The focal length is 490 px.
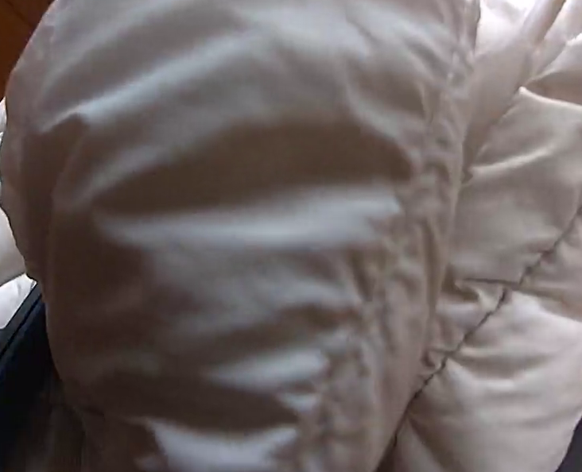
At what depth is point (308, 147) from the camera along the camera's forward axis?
6.2 centimetres

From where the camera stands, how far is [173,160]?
0.061 metres

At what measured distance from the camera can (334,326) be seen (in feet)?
0.212

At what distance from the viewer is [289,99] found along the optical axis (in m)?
0.060

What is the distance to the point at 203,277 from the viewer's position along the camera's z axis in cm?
6.2

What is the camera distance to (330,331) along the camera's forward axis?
0.065m

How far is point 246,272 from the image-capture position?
62mm

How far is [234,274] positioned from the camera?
0.062 meters
